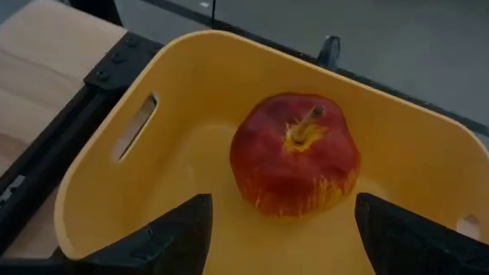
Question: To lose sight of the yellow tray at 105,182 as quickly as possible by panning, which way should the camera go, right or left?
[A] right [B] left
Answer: [A] right

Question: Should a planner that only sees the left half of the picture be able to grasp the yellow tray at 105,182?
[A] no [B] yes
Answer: [B] yes

